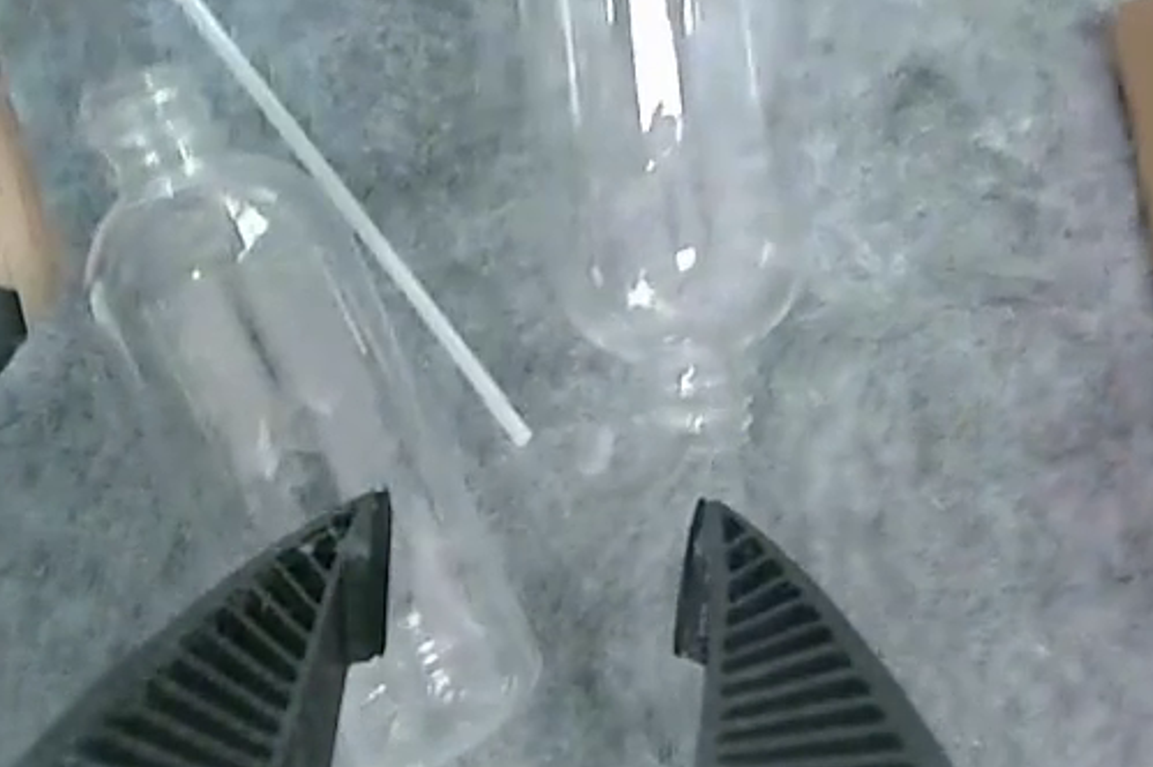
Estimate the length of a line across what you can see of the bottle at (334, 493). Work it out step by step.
True span ≈ 13.6 cm
Endpoints: (124, 82), (464, 748)
Span in pixels = √((464 - 124)² + (748 - 82)²) = 748 px
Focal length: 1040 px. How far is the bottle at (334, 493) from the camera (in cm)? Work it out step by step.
Depth = focal length · true span / span in pixels = 1040 · 13.6 / 748 = 18.9 cm
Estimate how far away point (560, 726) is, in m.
0.20
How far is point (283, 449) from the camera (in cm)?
18.8
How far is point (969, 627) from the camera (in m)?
0.21
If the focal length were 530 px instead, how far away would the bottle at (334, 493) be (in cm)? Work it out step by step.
Depth = focal length · true span / span in pixels = 530 · 13.6 / 748 = 9.6 cm
